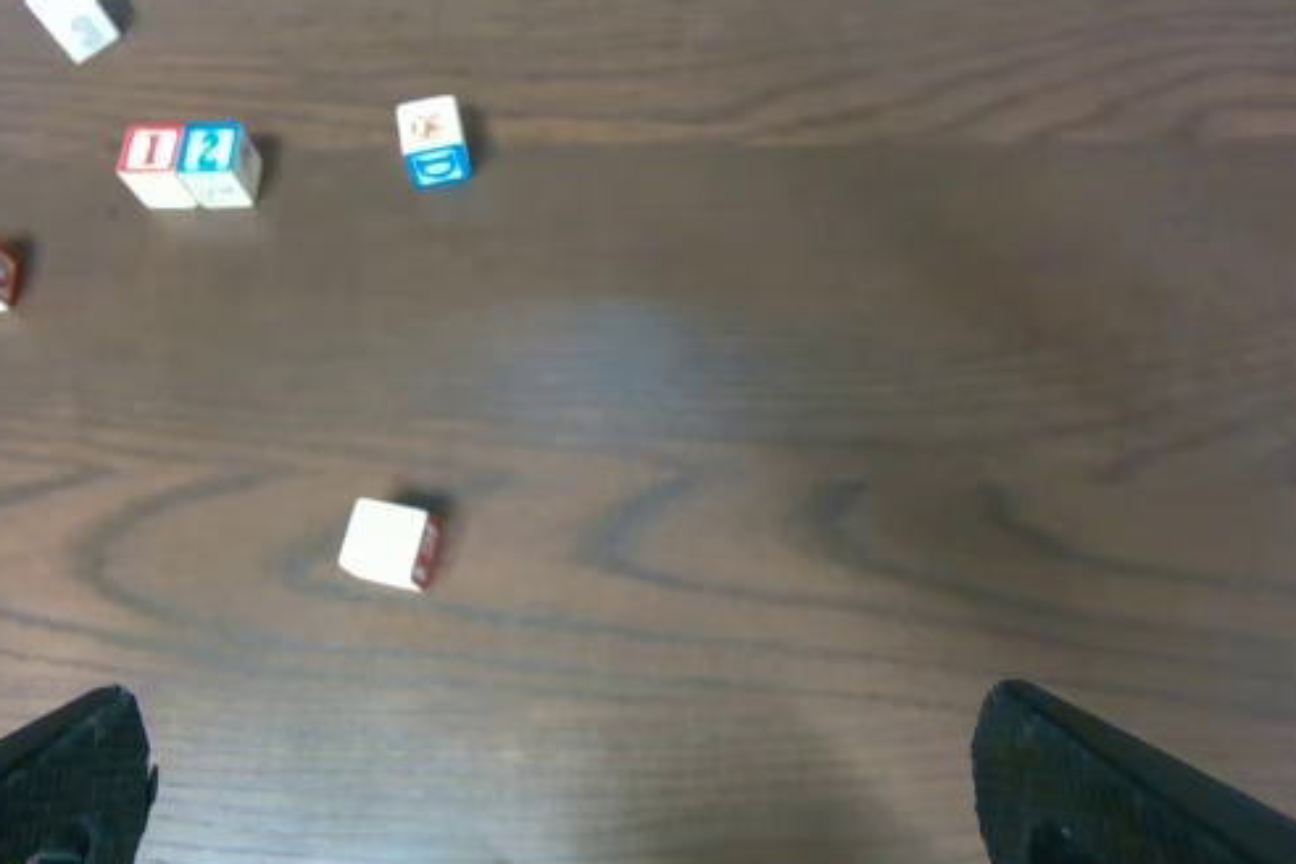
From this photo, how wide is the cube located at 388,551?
3.8 cm
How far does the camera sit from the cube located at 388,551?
Roughly 35.2 cm from the viewpoint.
